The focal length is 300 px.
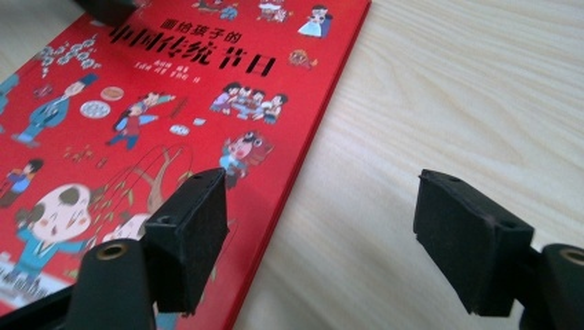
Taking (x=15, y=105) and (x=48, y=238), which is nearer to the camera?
(x=48, y=238)

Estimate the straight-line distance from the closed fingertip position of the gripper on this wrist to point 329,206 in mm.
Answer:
24

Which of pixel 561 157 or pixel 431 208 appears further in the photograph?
pixel 561 157

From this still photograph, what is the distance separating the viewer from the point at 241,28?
0.178 metres

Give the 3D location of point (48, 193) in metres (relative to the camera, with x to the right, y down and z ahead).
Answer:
(-0.105, 0.012, 0.128)

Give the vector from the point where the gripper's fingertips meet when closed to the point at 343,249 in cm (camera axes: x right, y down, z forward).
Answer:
(1.2, 2.8, 1.0)

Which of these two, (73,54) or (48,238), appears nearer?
(48,238)

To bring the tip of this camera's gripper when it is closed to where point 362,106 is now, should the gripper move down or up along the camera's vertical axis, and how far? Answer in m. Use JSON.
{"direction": "up", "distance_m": 0.037}

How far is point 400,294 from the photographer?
0.369ft

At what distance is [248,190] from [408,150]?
3.09 inches

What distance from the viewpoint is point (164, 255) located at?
0.064 meters

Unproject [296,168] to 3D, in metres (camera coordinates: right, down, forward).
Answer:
(0.002, 0.002, 0.136)

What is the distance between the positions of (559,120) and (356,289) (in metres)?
0.134

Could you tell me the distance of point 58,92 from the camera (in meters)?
0.159

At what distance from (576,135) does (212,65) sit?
186mm

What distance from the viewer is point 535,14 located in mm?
188

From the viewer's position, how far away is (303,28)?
175 millimetres

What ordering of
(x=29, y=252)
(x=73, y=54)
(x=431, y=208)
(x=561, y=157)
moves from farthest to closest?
(x=73, y=54)
(x=561, y=157)
(x=29, y=252)
(x=431, y=208)

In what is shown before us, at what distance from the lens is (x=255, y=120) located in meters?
0.143

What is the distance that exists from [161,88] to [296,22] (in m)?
0.087

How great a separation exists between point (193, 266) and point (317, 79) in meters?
0.114

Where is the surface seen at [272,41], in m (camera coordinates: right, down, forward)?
(-0.011, -0.070, 0.170)

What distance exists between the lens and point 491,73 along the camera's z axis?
6.51 inches

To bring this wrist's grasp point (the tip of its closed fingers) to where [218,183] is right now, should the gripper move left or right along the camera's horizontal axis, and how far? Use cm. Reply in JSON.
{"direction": "left", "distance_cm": 2.9}

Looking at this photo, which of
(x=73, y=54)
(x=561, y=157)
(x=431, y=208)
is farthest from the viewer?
(x=73, y=54)

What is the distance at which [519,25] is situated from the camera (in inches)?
7.25

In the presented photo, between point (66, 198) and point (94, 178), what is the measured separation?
0.013 meters
